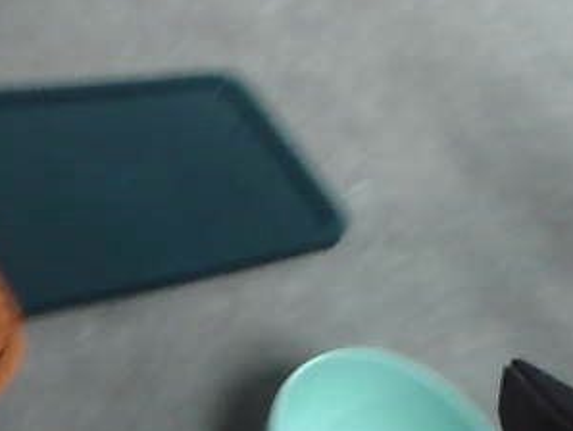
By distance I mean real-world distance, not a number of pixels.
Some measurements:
A straight line from the point at 558,393 to the point at 289,324 would be forty centimetres long.
Along the camera's viewing axis, the point at 16,70 is fifty-six centimetres out.
The camera is separated from the point at 352,158 by sixty-five centimetres.
From the lens, the point at 297,353 is about fifty centimetres away.
By my estimate, the point at 289,324 is fifty-one centimetres from the camera.
From the viewpoint of this photo, the point at 49,389 is forty-two centimetres away.
